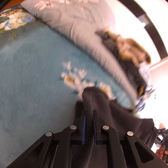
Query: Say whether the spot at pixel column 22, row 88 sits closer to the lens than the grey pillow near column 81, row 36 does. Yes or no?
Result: Yes
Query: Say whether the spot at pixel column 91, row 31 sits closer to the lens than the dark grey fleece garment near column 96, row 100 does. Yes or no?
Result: No
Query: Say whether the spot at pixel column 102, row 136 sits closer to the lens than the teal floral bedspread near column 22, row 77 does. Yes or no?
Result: Yes
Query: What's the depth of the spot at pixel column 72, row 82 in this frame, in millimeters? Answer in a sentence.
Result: In this image, the depth of the spot at pixel column 72, row 82 is roughly 237 millimeters.
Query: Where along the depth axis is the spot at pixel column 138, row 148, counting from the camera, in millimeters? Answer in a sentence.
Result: Seen from the camera, the spot at pixel column 138, row 148 lies at a depth of 41 millimeters.
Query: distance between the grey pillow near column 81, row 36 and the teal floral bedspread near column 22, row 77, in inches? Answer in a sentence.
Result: From the grey pillow near column 81, row 36 to the teal floral bedspread near column 22, row 77 it is 10.5 inches.
